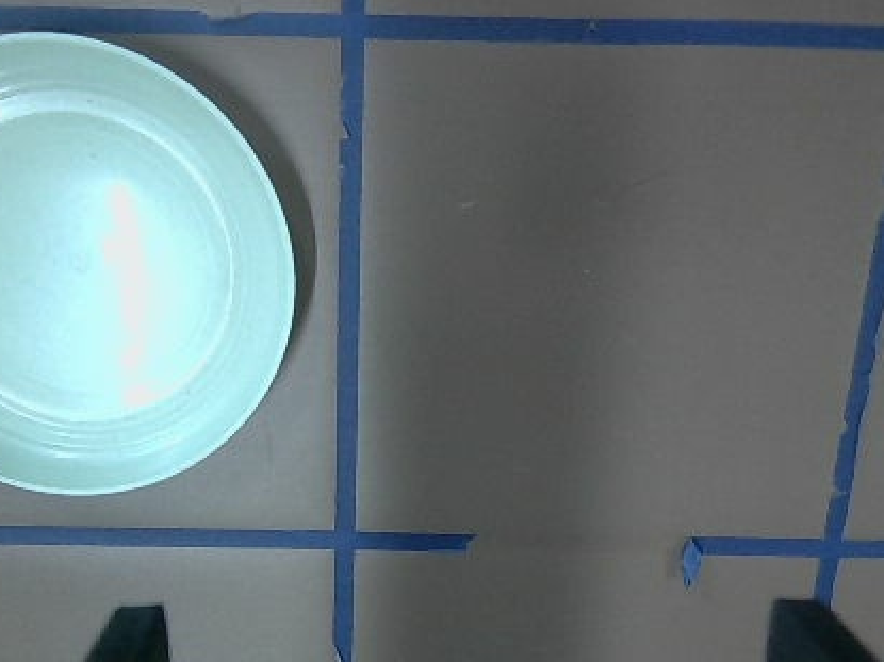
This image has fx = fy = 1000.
What is the current distance between the fingertips and the pale green plate at (56, 260)?
a) 81.7cm
b) 52.5cm
c) 33.8cm
Answer:
c)
